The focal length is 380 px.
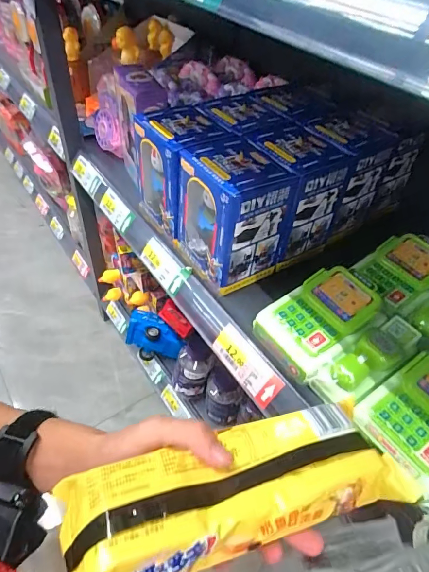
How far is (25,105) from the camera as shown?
87.9cm

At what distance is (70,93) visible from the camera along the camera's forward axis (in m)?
0.798

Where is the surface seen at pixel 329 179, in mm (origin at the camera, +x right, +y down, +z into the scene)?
(129, -120, 434)

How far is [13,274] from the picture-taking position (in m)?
1.187

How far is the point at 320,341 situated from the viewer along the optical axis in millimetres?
380

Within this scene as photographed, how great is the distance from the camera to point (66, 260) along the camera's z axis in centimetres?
118.0

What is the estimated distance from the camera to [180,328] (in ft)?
2.387

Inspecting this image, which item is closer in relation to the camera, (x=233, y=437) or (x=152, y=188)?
(x=233, y=437)

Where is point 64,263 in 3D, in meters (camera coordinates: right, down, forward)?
(-0.463, -0.071, 1.174)

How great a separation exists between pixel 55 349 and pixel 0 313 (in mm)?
212

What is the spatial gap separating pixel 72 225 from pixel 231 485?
94.8 cm

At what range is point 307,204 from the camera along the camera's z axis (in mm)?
438

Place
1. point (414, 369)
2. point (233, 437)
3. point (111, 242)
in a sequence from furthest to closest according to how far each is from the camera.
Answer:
point (111, 242)
point (414, 369)
point (233, 437)

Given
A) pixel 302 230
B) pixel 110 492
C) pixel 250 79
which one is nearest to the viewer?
pixel 110 492

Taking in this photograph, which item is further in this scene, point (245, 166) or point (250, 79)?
point (250, 79)

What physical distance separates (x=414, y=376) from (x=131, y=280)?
63.2cm

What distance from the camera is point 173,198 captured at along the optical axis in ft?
1.552

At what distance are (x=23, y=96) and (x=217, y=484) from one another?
3.133 ft

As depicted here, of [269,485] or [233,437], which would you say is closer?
[269,485]

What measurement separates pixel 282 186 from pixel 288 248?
4.07 inches

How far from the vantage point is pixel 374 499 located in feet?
0.901

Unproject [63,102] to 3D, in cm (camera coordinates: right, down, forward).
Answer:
(-32.7, -39.7, 82.1)

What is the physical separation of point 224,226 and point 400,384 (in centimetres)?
22.3
